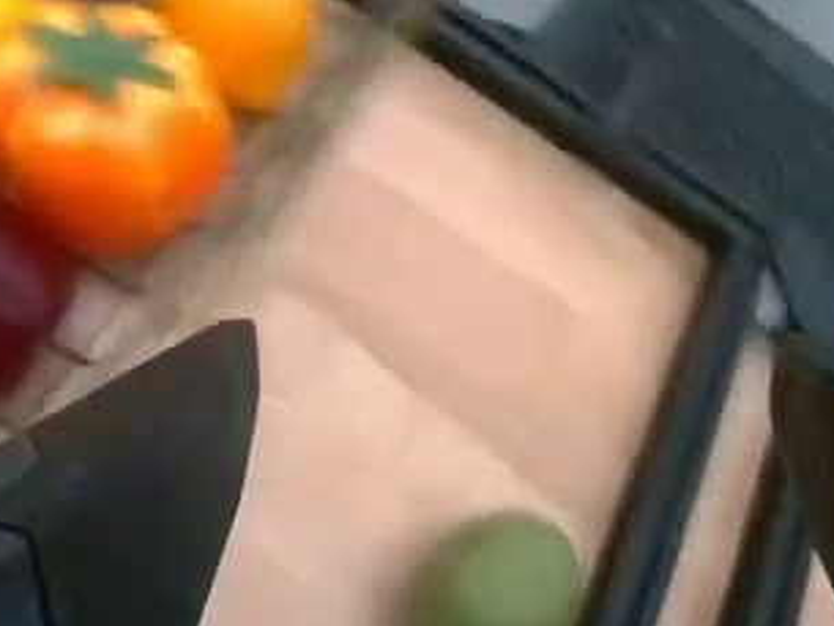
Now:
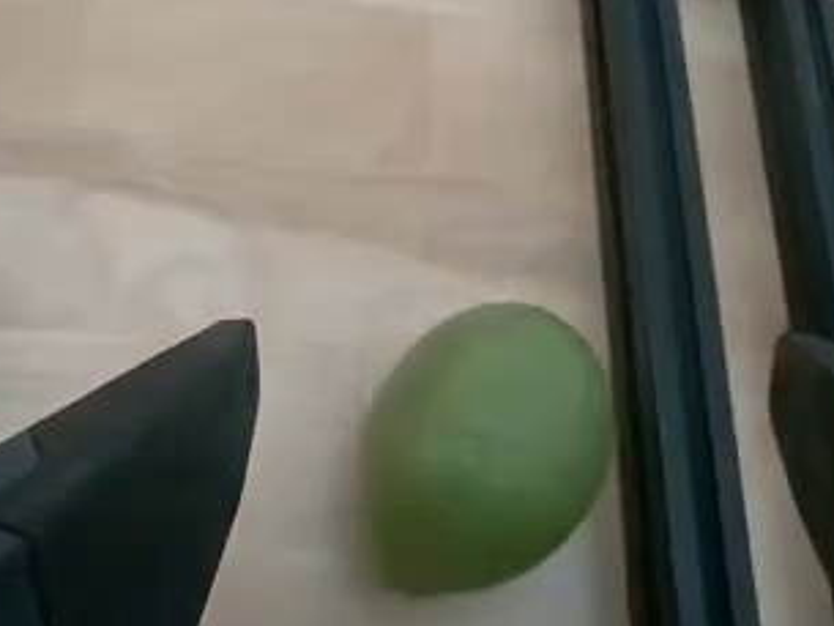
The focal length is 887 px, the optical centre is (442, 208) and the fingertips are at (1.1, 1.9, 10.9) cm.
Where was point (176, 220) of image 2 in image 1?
[379, 369]
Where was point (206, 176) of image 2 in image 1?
[403, 349]
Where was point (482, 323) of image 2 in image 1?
[526, 524]
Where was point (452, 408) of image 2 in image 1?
[485, 562]
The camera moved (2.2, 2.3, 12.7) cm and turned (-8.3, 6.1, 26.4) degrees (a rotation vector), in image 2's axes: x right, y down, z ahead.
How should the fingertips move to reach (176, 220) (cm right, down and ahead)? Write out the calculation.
In image 1: (379, 369)
Lens distortion: small
Without the rotation = (379, 369) rotated by (8.3, -6.1, -26.4) degrees = (337, 276)
Parallax in x = 337 - 176 = 161 px
Pixels from centre = 337 - 442 = -105 px
Depth = (focal length * move right - pixels from centre * move ahead) / parallax = (887 * 2.2 - (-105) * 12.7) / 161 = (1951.4 - (-1333.5)) / 161 = 3284.9 / 161 = 20.4 cm
Right of the camera = (x - centre x) * depth / focal length = (176 - 442) * 20.4 / 887 = -6.1 cm
Down from the camera = (y - centre y) * depth / focal length = (220 - 208) * 20.4 / 887 = 0.3 cm
From the fingertips = (right, down, depth) - fingertips = (-6.1, 0.3, 20.4) - (1.1, 1.9, 10.9) = (-7.2, -1.6, 9.5) cm
If I closed now, would that point be between the fingertips? no
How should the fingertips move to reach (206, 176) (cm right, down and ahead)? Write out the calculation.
In image 1: (403, 349)
Lens distortion: small
Without the rotation = (403, 349) rotated by (8.3, -6.1, -26.4) degrees = (350, 248)
Parallax in x = 350 - 206 = 144 px
Pixels from centre = 350 - 442 = -92 px
Depth = (focal length * move right - pixels from centre * move ahead) / parallax = (887 * 2.2 - (-92) * 12.7) / 144 = (1951.4 - (-1168.4)) / 144 = 3119.8 / 144 = 21.7 cm
Right of the camera = (x - centre x) * depth / focal length = (206 - 442) * 21.7 / 887 = -5.8 cm
Down from the camera = (y - centre y) * depth / focal length = (176 - 208) * 21.7 / 887 = -0.8 cm
From the fingertips = (right, down, depth) - fingertips = (-5.8, -0.8, 21.7) - (1.1, 1.9, 10.9) = (-6.9, -2.7, 10.8) cm
If I closed now, would that point be between the fingertips? no
